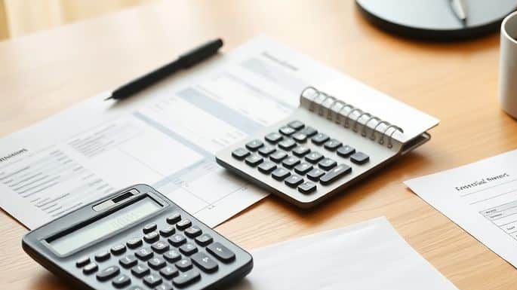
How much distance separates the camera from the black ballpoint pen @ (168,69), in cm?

105.7 centimeters

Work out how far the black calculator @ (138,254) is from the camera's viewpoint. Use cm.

84.6 centimeters

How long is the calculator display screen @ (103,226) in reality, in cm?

7.6 centimeters

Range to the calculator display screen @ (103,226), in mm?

873 millimeters

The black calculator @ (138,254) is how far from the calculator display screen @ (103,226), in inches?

1.7 inches

